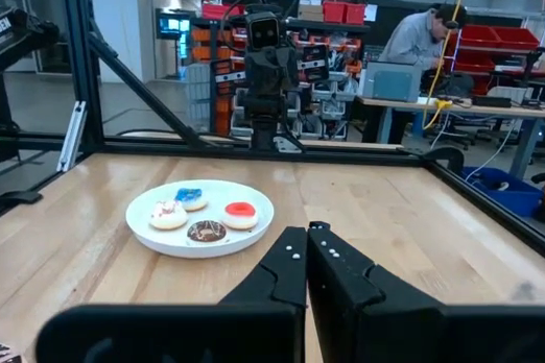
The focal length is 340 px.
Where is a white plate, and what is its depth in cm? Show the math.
Pixel: (169, 242)
Edges: (126, 219), (271, 219)
Span in pixels = 271 - 126 = 145 px
Actual span ≈ 18.2 cm
Depth = focal length * actual span / span in pixels = 340 * 18.2 / 145 = 42.7 cm
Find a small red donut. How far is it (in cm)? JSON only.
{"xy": [241, 208], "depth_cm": 45.9}
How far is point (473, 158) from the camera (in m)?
3.239
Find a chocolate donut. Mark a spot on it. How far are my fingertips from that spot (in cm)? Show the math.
Where the fingertips would meet: pixel (305, 234), depth ≈ 10.9 cm
Chocolate donut: pixel (206, 232), depth ≈ 41.5 cm
Forward = object depth - fingertip depth = 41.5 - 10.9 = 30.6 cm
Right of the fingertips ≈ -9.2 cm
Down from the fingertips ≈ 4.9 cm
Total distance = sqrt(forward^2 + right^2 + down^2) = sqrt(30.6^2 + (-9.2)^2 + 4.9^2) = 32.3 cm
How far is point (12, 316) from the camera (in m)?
0.288
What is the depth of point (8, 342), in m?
0.263
